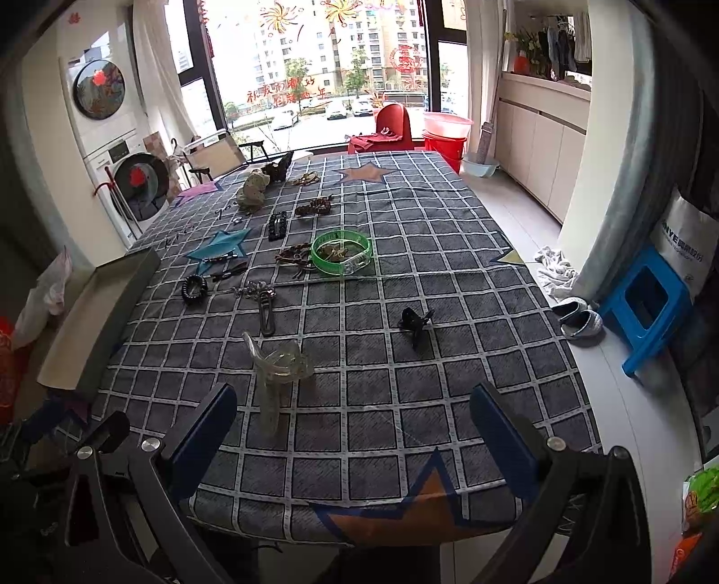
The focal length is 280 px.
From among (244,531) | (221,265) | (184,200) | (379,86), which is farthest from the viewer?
(379,86)

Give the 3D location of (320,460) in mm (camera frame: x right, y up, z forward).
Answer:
(-24, -117, 187)

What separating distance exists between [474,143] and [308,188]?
1877 millimetres

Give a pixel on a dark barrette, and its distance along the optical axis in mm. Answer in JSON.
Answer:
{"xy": [266, 310], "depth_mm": 301}

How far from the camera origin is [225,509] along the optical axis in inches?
6.21

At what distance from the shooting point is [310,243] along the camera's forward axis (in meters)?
0.382

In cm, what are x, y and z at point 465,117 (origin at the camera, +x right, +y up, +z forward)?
(87.8, 146.0, 162.9)

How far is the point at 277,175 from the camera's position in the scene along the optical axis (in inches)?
21.93

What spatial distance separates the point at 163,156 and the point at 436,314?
93.37 inches

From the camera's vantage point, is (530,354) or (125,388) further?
(125,388)

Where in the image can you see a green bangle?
(343, 252)

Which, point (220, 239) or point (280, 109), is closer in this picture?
point (220, 239)

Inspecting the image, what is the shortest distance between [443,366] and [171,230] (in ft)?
1.956

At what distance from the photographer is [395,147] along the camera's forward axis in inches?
61.80

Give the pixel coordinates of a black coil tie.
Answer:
(194, 289)

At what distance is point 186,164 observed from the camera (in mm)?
1662

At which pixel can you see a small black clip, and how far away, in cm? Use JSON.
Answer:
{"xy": [416, 325], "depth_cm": 25.1}

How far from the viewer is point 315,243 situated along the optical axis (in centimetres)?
34.5

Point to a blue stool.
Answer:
(647, 310)

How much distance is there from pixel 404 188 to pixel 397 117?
1.490 m

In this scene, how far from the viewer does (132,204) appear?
1354 millimetres

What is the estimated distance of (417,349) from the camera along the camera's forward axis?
248 mm

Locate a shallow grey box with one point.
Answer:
(90, 315)
